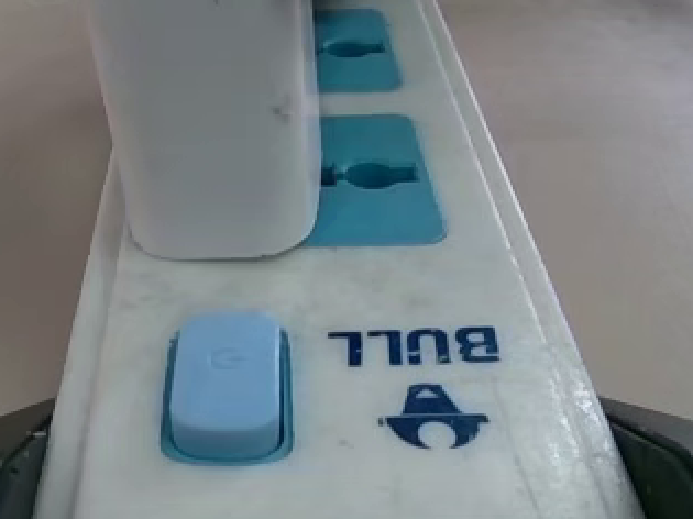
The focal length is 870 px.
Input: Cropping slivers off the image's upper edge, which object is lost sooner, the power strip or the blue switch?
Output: the blue switch
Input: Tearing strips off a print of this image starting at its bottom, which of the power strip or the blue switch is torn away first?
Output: the power strip
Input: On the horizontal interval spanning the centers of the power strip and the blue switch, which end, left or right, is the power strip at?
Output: right
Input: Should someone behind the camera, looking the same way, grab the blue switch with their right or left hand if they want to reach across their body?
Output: right
